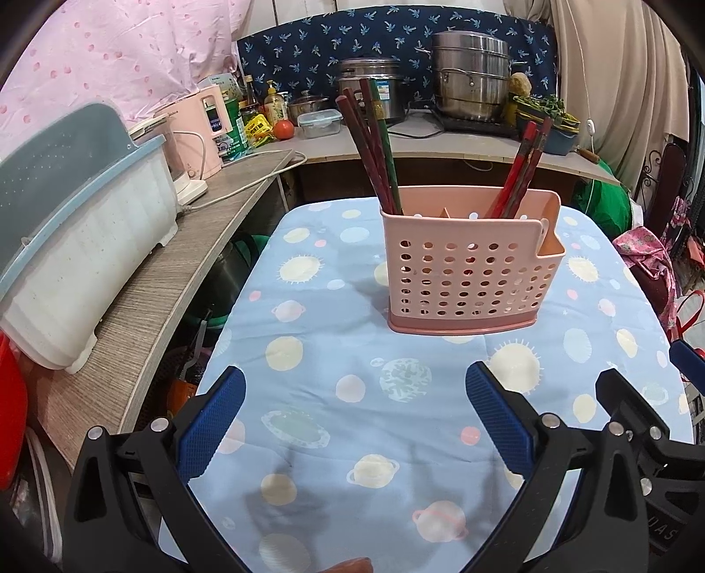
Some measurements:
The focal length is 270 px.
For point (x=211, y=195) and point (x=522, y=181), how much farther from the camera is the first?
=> Approx. 30 centimetres.
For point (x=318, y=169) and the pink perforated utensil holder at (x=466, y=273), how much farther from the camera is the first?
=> Approx. 56 centimetres.
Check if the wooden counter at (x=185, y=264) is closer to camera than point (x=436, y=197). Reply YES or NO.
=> NO.
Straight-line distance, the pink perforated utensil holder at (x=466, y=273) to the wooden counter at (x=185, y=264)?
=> Approx. 36 centimetres.
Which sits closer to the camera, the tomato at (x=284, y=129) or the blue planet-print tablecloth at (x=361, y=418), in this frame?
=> The blue planet-print tablecloth.
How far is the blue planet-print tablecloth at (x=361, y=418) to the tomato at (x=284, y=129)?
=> Approx. 92 centimetres.
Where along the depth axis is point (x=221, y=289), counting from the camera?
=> Approx. 58 centimetres.
